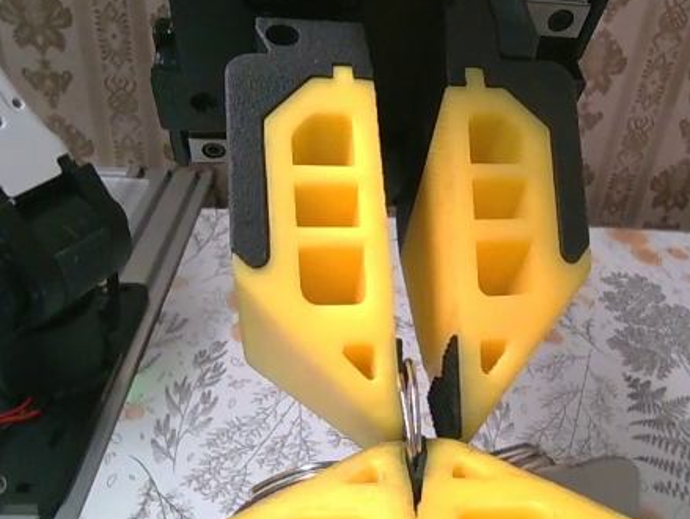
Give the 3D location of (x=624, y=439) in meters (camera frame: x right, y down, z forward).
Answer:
(0.192, 0.124, 0.407)

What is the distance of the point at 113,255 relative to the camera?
0.378 m

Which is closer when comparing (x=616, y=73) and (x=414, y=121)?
(x=414, y=121)

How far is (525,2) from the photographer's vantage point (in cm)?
13.5

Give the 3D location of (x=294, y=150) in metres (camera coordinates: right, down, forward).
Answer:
(-0.009, -0.019, 0.109)

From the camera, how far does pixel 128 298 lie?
503 mm

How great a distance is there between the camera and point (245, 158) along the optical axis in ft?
0.345

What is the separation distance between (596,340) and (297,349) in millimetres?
451

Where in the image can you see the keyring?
(407, 390)

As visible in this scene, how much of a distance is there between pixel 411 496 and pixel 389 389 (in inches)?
0.97

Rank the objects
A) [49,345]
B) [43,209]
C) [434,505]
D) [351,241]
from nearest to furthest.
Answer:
[434,505], [351,241], [43,209], [49,345]

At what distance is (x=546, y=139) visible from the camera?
11.4 cm

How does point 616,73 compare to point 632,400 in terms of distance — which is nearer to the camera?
point 632,400

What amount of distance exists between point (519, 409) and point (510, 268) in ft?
1.131

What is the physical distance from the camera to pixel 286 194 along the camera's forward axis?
0.104 metres

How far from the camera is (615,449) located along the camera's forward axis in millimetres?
401

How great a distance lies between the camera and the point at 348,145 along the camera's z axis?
0.368 ft

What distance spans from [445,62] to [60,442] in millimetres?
358
